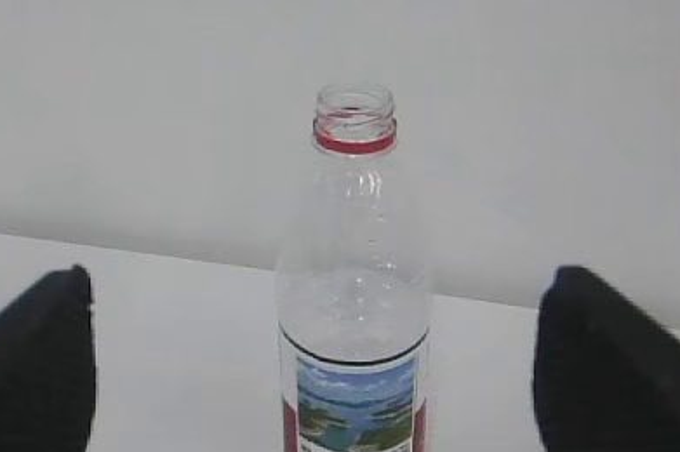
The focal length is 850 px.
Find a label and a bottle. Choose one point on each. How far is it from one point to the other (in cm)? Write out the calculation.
Label: pixel (353, 418), depth ~ 33.7 cm
Bottle: pixel (353, 265), depth ~ 31.8 cm
Difference across the image ~ 6.3 cm
Depth difference = 33.7 - 31.8 = 1.9 cm
Straight-line distance = sqrt(difference across the image**2 + depth difference**2) = sqrt(6.3**2 + 1.9**2) = 6.6 cm
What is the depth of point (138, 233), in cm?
63.7
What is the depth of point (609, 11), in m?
0.484
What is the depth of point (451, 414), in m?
0.471
